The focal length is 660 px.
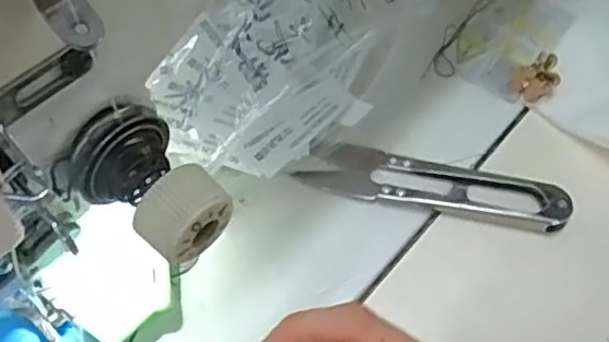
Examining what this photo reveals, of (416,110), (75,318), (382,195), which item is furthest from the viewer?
(416,110)

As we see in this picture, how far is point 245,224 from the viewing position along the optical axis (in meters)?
0.28

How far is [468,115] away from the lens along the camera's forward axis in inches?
12.14

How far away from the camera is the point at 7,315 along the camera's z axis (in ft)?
0.81

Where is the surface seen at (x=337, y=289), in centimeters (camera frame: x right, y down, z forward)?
(1.3, 4.8, 26.5)

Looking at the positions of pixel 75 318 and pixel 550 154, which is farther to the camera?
pixel 550 154

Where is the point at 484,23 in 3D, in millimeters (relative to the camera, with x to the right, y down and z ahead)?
(91, -75, 331)

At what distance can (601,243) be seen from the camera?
0.27 metres

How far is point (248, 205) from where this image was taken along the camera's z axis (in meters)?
0.28

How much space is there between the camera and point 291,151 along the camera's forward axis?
28.1 centimetres

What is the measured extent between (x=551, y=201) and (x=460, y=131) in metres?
0.05

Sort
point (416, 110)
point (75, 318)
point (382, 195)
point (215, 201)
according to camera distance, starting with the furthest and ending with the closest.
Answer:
point (416, 110), point (382, 195), point (75, 318), point (215, 201)

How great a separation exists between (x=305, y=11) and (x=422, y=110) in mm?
78

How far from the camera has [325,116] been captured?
0.959 ft

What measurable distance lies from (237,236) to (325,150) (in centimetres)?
5.4

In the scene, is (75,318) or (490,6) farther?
(490,6)

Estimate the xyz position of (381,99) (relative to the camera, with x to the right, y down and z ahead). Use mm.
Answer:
(35, -33, 300)

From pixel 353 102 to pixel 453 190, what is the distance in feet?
0.20

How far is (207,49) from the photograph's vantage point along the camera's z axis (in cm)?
29.8

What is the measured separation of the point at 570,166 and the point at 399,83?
3.31 inches

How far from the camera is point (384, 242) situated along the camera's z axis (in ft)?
0.90

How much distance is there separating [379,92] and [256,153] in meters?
0.07

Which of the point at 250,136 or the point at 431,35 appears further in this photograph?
the point at 431,35
